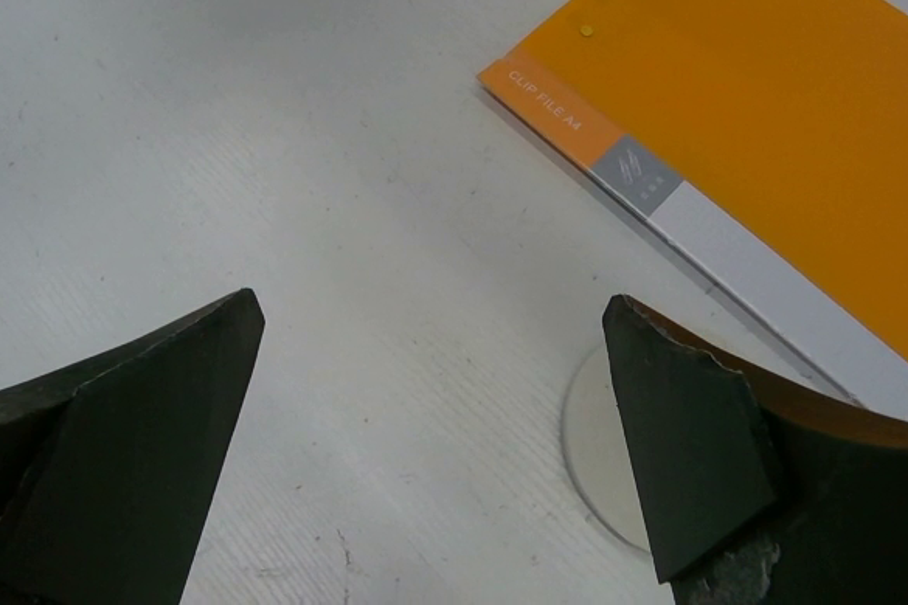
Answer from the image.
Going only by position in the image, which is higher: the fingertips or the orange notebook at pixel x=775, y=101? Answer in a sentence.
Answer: The orange notebook at pixel x=775, y=101 is higher in the image.
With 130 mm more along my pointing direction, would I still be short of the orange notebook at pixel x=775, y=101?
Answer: Yep.
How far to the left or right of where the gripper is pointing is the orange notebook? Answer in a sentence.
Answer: Taken left-right from the claw, the orange notebook is located 195 mm right.
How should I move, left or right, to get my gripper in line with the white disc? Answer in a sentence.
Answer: With respect to the fingers, the white disc is located on the right.
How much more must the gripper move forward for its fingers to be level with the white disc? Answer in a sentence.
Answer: The forward offset of the white disc from the gripper's fingertips along the tool axis is 25 mm.
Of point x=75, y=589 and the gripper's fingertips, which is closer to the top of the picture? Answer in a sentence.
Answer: The gripper's fingertips are closer to the top edge than point x=75, y=589.
